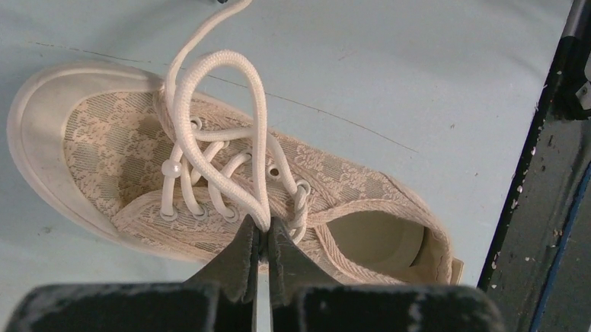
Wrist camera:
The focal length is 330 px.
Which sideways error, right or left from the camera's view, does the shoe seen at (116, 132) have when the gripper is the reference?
left

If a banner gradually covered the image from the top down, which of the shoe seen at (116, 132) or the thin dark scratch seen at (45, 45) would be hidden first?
the thin dark scratch

